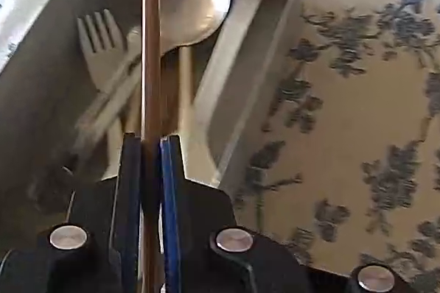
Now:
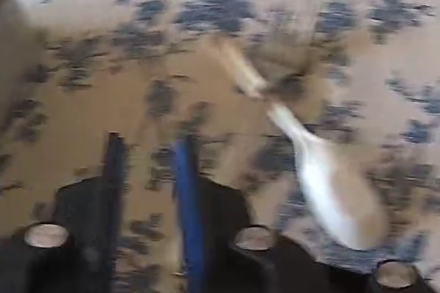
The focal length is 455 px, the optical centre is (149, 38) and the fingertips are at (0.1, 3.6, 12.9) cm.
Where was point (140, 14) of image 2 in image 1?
out of view
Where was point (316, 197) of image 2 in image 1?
out of view
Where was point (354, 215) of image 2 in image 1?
out of view
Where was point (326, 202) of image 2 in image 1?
out of view
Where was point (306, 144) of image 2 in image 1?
out of view
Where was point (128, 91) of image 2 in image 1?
[406, 81]
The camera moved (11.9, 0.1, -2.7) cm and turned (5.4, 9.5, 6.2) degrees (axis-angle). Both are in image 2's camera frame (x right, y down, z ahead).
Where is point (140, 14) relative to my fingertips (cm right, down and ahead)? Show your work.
In image 1: out of view, so can't triangulate
Depth by eye: about 30.4 cm
Right of the camera = (x - centre x) * depth / focal length = (140 - 149) * 30.4 / 455 = -0.6 cm
Down from the camera = (y - centre y) * depth / focal length = (14 - 38) * 30.4 / 455 = -1.6 cm
Offset = (right, down, depth) - fingertips = (-0.6, -1.6, 30.4) - (0.1, 3.6, 12.9) = (-0.7, -5.2, 17.5) cm
Would closing now pinch that exact spot? no
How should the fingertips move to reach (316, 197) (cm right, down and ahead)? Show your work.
In image 1: out of view, so can't triangulate
Depth by eye: about 19.7 cm
Right of the camera: about 7.9 cm
Down from the camera: about 7.6 cm
Offset = (right, down, depth) - fingertips = (7.9, 7.6, 19.7) - (0.1, 3.6, 12.9) = (7.8, 4.0, 6.8) cm
Would closing now pinch that exact spot? no
